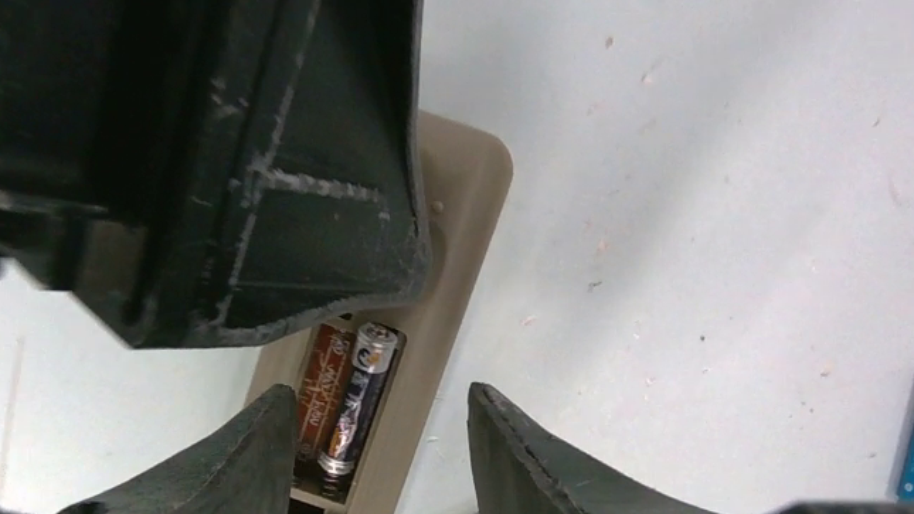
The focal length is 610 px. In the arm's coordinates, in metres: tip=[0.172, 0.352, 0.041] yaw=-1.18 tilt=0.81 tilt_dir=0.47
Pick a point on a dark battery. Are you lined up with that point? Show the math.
Dark battery: at (376, 347)
Going straight down, the gripper lands at: (385, 389)
Error right in the picture ≈ -0.002 m
Error up in the picture ≈ 0.011 m
Picture right, in the arm's axes = (cos(yaw), sin(yaw)) = (cos(-1.18), sin(-1.18)) = (0.381, -0.925)
Picture up, in the arm's axes = (-sin(yaw), cos(yaw)) = (0.925, 0.381)
Move = error right × picture right + error up × picture up = -0.002 × (0.381, -0.925) + 0.011 × (0.925, 0.381) = (0.009, 0.006) m
New position = tip + move = (0.172, 0.352) + (0.009, 0.006) = (0.181, 0.358) m
Length of the move = √(0.009² + 0.006²) = 0.011 m
Lined up (within 0.02 m)? 0.011 < 0.02, so yes
